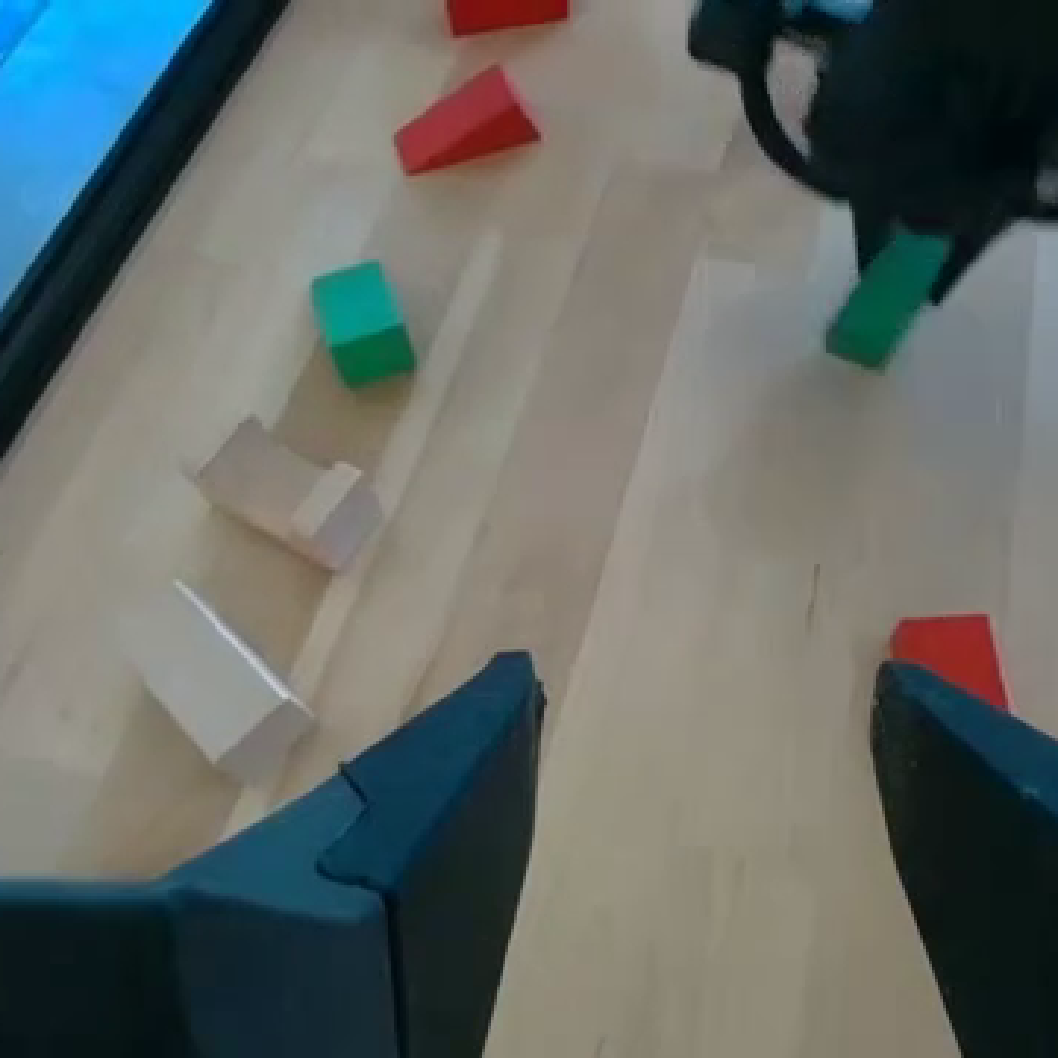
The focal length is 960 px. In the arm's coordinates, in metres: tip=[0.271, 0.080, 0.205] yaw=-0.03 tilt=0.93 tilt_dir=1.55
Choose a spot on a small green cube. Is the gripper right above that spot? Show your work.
Small green cube: at (357, 307)
Going straight down, the gripper lands at: (672, 987)
Gap right in the picture ~ -0.120 m
Gap up in the picture ~ 0.244 m
Picture right, in the arm's axes = (cos(yaw), sin(yaw)) = (cos(-0.03), sin(-0.03)) = (1.000, -0.030)
Picture up, in the arm's axes = (-sin(yaw), cos(yaw)) = (0.030, 1.000)
Move = gap right * picture right + gap up * picture up = -0.120 * (1.000, -0.030) + 0.244 * (0.030, 1.000) = (-0.113, 0.248) m
New position = tip + move = (0.271, 0.080) + (-0.113, 0.248) = (0.158, 0.328) m
Length of the move = sqrt((-0.113)**2 + 0.248**2) = 0.273 m
Lined up (within 0.02 m)? 0.273 >= 0.02, so no
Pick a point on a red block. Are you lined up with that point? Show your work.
Red block: at (474, 121)
Going straight down, the gripper lands at: (672, 987)
Gap right in the picture ~ -0.081 m
Gap up in the picture ~ 0.356 m
Picture right, in the arm's axes = (cos(yaw), sin(yaw)) = (cos(-0.03), sin(-0.03)) = (1.000, -0.030)
Picture up, in the arm's axes = (-sin(yaw), cos(yaw)) = (0.030, 1.000)
Move = gap right * picture right + gap up * picture up = -0.081 * (1.000, -0.030) + 0.356 * (0.030, 1.000) = (-0.070, 0.358) m
New position = tip + move = (0.271, 0.080) + (-0.070, 0.358) = (0.201, 0.438) m
Length of the move = sqrt((-0.070)**2 + 0.358**2) = 0.365 m
Lined up (within 0.02 m)? 0.365 >= 0.02, so no
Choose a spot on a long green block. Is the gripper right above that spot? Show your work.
Long green block: at (886, 304)
Going straight down, the gripper lands at: (672, 987)
Gap right in the picture ~ 0.084 m
Gap up in the picture ~ 0.222 m
Picture right, in the arm's axes = (cos(yaw), sin(yaw)) = (cos(-0.03), sin(-0.03)) = (1.000, -0.030)
Picture up, in the arm's axes = (-sin(yaw), cos(yaw)) = (0.030, 1.000)
Move = gap right * picture right + gap up * picture up = 0.084 * (1.000, -0.030) + 0.222 * (0.030, 1.000) = (0.091, 0.219) m
New position = tip + move = (0.271, 0.080) + (0.091, 0.219) = (0.362, 0.299) m
Length of the move = sqrt(0.091**2 + 0.219**2) = 0.237 m
Lined up (within 0.02 m)? 0.237 >= 0.02, so no
